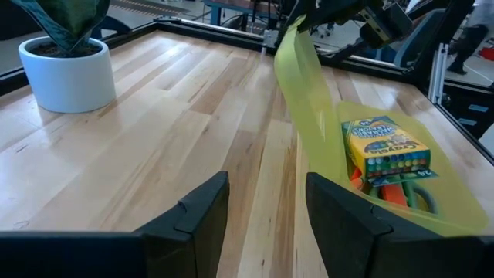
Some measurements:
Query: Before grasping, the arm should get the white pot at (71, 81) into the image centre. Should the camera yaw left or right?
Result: left
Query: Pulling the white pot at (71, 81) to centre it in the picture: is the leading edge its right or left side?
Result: right
